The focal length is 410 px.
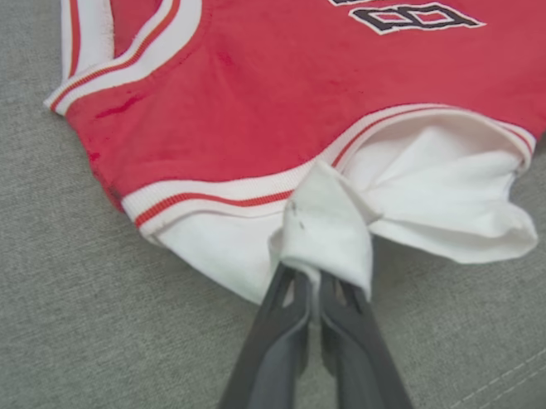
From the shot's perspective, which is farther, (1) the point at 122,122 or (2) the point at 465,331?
(1) the point at 122,122

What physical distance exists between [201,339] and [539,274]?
0.14 meters

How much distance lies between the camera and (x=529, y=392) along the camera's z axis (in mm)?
153

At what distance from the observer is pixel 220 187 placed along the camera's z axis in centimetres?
15.4

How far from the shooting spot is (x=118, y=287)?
0.479 feet

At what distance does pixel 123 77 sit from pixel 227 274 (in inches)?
4.28

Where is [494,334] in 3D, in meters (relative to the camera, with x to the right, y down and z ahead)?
(0.088, 0.051, 0.151)

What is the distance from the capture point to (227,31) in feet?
0.68

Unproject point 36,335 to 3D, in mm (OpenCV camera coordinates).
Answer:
(-79, 44, 137)

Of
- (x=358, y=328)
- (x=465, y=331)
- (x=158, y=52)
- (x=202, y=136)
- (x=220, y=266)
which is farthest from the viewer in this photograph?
(x=158, y=52)

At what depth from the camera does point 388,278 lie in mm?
155

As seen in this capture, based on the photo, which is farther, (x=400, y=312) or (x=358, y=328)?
(x=400, y=312)

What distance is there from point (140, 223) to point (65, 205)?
0.04 m

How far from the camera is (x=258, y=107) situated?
0.607 ft

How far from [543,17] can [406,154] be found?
188mm

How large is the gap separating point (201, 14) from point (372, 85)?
0.09m

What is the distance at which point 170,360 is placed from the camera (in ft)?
0.45

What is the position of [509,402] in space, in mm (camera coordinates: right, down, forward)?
(95, 79, 150)

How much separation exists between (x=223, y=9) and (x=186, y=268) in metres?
0.14

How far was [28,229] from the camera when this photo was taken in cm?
15.4

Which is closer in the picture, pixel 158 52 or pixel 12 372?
pixel 12 372

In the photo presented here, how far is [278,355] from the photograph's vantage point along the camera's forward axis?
0.07 m

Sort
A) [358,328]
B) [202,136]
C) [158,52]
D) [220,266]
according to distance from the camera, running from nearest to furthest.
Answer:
[358,328] → [220,266] → [202,136] → [158,52]
